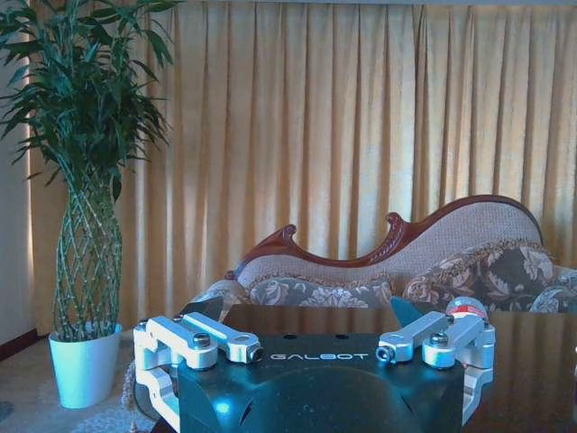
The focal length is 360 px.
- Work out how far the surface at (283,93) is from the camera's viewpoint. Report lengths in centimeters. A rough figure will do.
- Depth: 241 cm.
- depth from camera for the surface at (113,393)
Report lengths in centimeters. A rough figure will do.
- About 182 cm from the camera.
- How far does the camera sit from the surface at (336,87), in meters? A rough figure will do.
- The depth is 2.40 m.
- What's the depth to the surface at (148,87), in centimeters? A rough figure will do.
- That's 240 cm.
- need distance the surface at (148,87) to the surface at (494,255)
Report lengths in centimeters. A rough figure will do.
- Looks like 232 cm.
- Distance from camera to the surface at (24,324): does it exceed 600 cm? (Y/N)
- N
